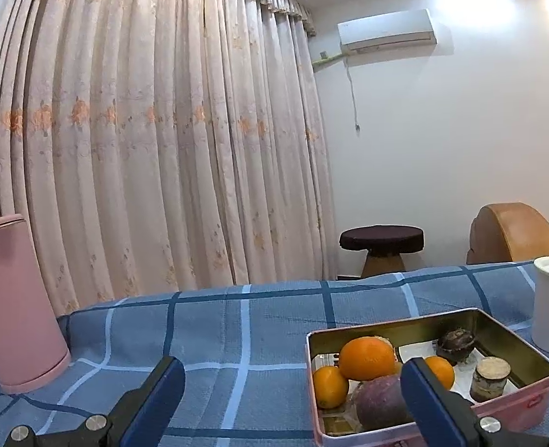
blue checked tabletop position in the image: [239, 332]
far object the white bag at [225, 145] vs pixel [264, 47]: not in view
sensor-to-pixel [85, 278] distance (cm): 93.9
